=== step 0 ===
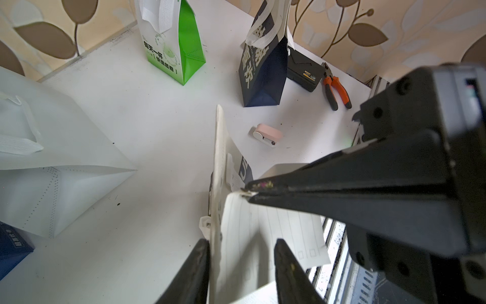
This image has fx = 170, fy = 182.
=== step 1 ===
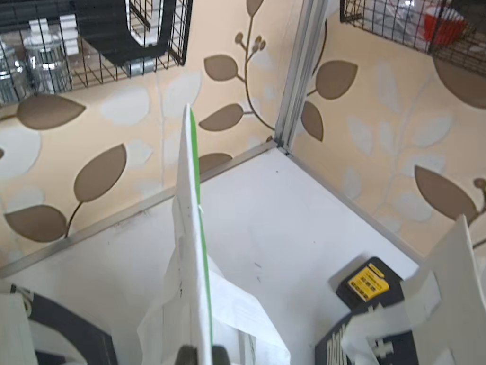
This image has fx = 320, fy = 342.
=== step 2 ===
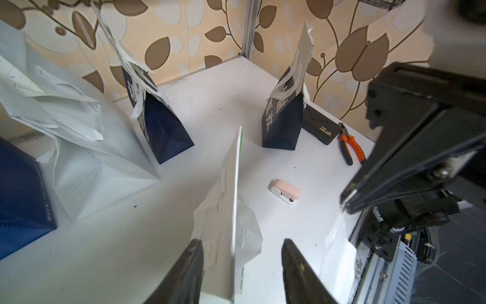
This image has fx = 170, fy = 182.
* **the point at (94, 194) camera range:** 12.6 inches
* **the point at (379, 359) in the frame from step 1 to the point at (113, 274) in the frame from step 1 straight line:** 14.4 inches
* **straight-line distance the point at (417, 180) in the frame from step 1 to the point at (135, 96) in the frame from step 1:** 19.4 inches
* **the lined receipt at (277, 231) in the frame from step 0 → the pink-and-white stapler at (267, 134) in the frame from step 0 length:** 11.0 inches
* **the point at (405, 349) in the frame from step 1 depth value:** 11.4 inches
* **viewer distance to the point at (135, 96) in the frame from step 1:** 18.5 inches
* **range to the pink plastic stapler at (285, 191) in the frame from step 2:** 15.6 inches
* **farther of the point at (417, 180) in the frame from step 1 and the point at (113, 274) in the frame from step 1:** the point at (417, 180) in the frame from step 1
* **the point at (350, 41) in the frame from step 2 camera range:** 22.0 inches
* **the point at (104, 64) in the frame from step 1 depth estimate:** 9.9 inches
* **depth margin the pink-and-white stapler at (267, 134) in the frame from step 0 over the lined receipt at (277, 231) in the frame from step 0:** 10.4 inches
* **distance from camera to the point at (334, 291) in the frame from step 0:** 12.5 inches
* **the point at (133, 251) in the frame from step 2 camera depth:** 12.3 inches
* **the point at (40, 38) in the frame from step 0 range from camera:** 15.0 inches
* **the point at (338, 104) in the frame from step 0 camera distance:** 19.6 inches
